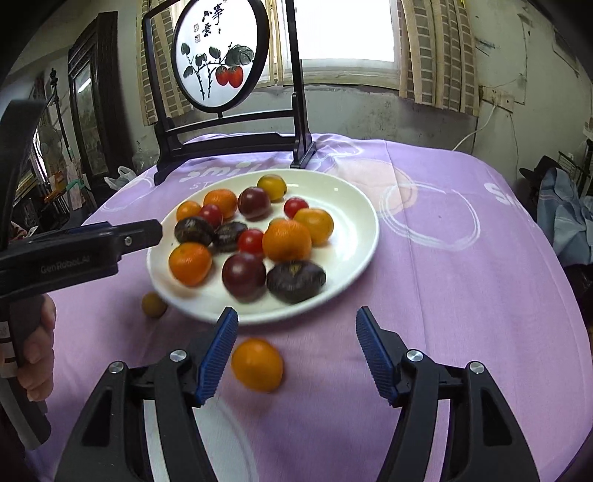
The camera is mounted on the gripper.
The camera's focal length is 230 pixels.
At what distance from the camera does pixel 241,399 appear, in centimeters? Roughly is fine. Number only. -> 14
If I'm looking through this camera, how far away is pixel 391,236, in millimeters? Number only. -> 244
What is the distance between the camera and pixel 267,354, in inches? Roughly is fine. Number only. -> 5
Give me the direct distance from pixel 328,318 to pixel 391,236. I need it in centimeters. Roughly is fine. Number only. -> 12
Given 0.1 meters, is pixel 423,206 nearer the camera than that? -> No.
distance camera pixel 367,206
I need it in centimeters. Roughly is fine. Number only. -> 24
